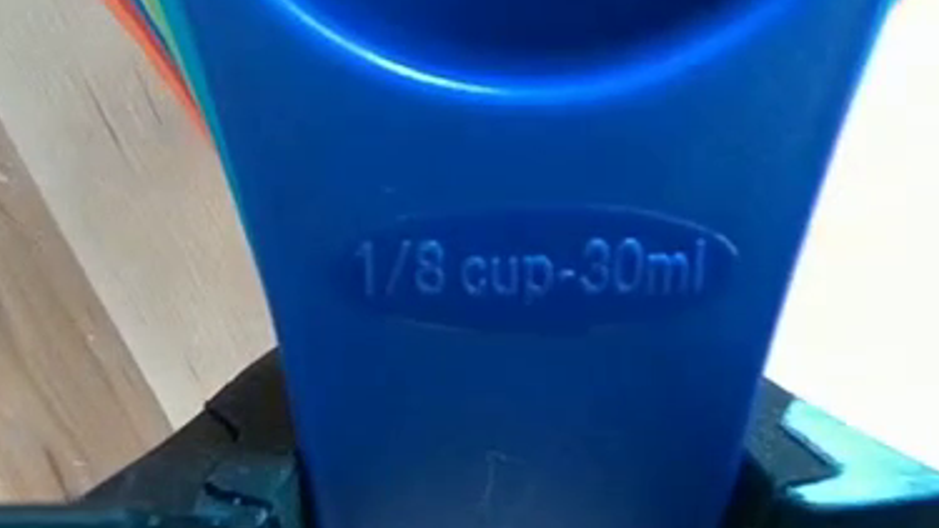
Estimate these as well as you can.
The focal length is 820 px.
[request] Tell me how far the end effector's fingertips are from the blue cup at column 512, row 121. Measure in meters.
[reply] 0.06m
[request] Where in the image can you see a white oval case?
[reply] not found
